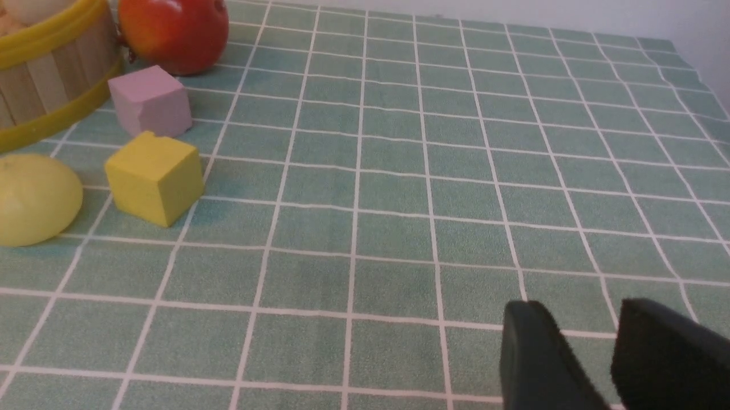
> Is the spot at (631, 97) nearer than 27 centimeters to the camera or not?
no
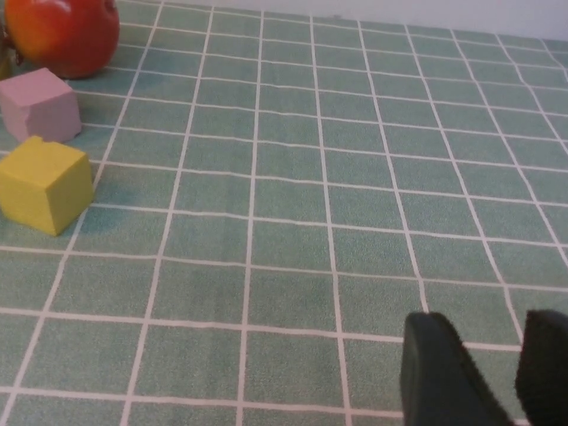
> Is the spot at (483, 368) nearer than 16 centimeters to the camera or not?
no
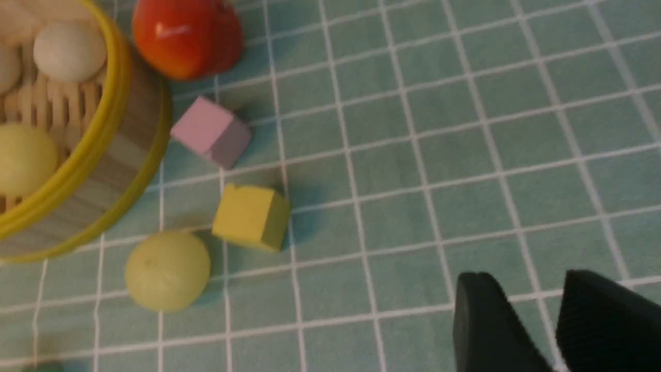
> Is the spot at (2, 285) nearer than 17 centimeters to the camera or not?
no
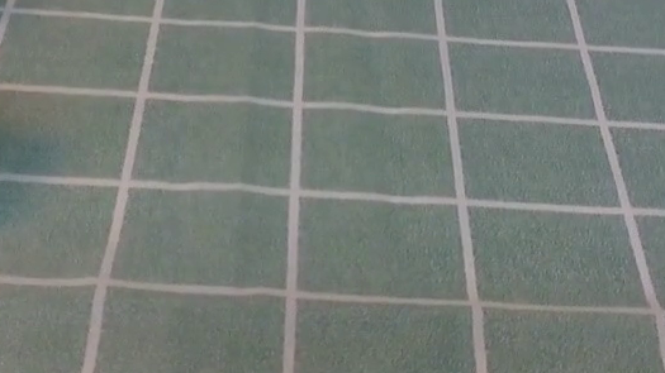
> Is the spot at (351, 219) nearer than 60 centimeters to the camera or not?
yes
